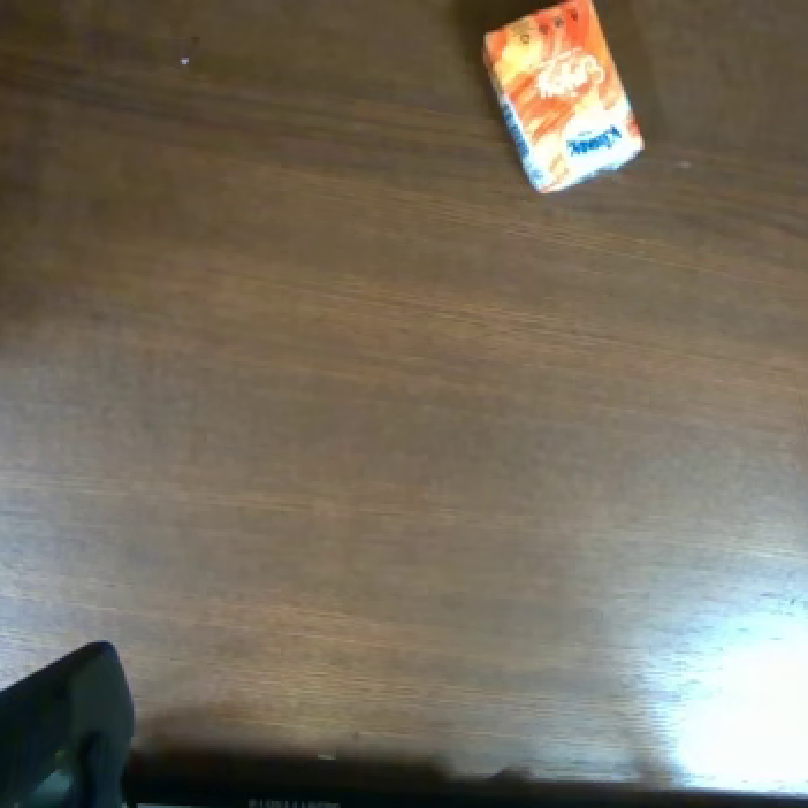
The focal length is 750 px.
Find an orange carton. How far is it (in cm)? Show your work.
Position in the image: (551, 65)
Edges: (504, 117), (617, 75)
Size in pixels = sqrt((617 - 504)^2 + (117 - 75)^2) = 121 px
Actual size ≈ 5.5 cm
Depth = focal length * actual size / size in pixels = 750 * 5.5 / 121 = 34.1 cm
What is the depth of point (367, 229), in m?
0.364
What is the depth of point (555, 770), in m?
0.416
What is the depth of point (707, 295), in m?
0.395
